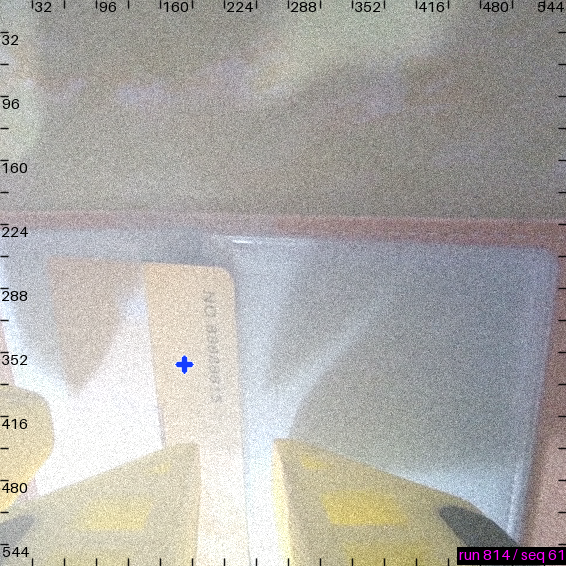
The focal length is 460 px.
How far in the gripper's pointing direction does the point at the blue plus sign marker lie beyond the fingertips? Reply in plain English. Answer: 20 mm ahead.
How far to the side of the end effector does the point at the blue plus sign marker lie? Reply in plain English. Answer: About 12 mm left.
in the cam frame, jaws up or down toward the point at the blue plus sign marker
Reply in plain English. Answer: Looks like up.
